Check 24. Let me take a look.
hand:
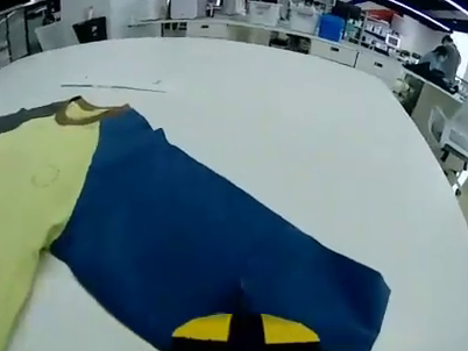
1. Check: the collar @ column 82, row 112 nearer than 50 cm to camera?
Yes
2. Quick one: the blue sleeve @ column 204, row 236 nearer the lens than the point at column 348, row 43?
Yes
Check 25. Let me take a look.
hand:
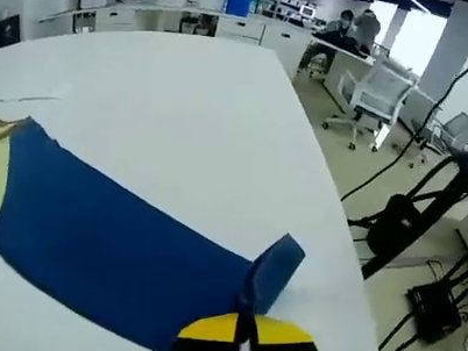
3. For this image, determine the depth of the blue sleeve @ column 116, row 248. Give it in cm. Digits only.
17.9
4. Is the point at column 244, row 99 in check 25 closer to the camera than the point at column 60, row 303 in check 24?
No
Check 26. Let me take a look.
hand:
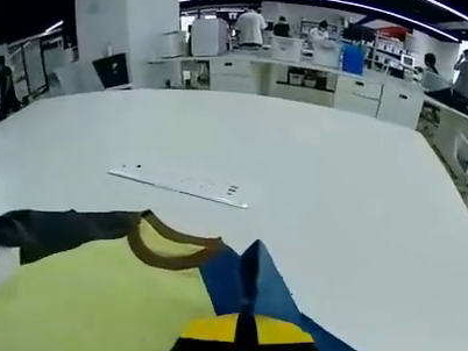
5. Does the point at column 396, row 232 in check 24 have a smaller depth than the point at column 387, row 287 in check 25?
Yes
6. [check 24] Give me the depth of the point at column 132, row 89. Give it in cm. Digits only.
37.2
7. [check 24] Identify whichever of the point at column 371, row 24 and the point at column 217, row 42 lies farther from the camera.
point at column 371, row 24
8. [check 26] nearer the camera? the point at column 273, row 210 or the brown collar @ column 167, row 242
brown collar @ column 167, row 242
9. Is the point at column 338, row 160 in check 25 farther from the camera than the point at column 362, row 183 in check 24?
Yes
